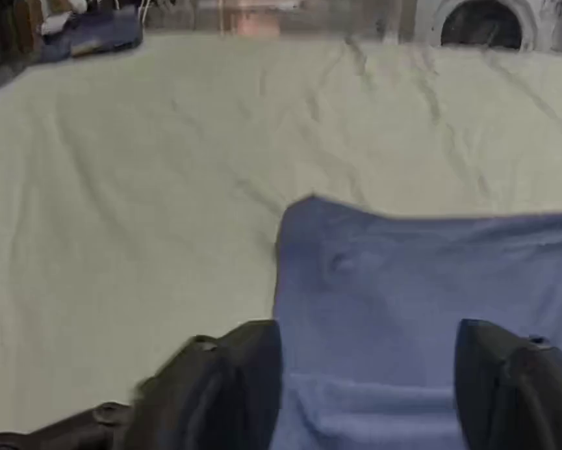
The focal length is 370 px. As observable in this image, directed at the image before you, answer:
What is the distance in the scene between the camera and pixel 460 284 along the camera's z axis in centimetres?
28.3

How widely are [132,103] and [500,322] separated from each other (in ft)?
1.928

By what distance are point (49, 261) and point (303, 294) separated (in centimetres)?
24.7

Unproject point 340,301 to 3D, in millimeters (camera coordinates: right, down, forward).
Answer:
(44, 60, 286)

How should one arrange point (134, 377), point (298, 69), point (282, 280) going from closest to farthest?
point (134, 377), point (282, 280), point (298, 69)

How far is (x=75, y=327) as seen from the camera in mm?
279

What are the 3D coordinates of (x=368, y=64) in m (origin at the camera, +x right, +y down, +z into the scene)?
(0.168, -0.318, 0.672)

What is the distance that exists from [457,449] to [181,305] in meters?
0.226

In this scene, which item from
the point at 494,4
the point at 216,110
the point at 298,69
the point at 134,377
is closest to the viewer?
the point at 134,377

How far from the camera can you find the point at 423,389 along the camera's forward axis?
22.9cm

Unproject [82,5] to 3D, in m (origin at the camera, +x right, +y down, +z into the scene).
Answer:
(-2.019, -1.925, 2.838)

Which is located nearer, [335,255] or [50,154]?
[335,255]

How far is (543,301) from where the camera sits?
254 mm

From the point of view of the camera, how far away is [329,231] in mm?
323

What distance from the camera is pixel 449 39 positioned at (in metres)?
1.230

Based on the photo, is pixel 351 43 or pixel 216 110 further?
pixel 351 43

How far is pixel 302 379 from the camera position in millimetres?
247

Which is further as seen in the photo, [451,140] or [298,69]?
[298,69]

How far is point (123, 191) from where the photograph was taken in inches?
15.71

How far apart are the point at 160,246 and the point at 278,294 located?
0.123 meters

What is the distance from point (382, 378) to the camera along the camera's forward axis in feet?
0.786

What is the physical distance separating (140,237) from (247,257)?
0.109m

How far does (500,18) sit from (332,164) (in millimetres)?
1276
